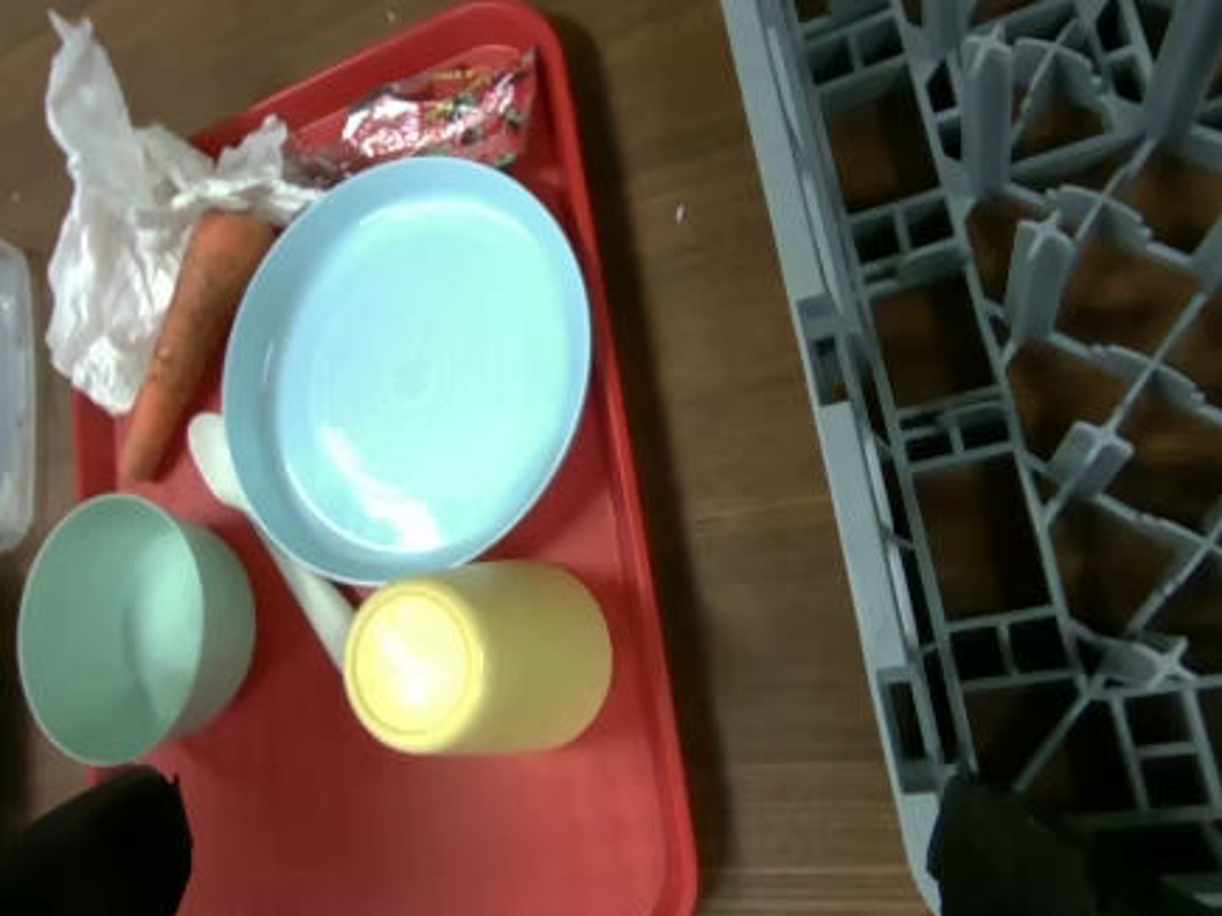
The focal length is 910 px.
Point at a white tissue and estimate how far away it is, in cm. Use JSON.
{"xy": [153, 184], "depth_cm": 42.8}
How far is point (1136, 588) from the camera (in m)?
0.28
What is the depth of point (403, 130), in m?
0.42
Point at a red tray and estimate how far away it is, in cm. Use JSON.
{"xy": [397, 872], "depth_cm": 37.8}
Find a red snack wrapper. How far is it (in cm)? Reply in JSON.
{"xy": [453, 113], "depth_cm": 40.4}
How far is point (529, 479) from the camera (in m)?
0.37
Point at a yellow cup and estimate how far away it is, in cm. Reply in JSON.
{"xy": [478, 656], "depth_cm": 28.1}
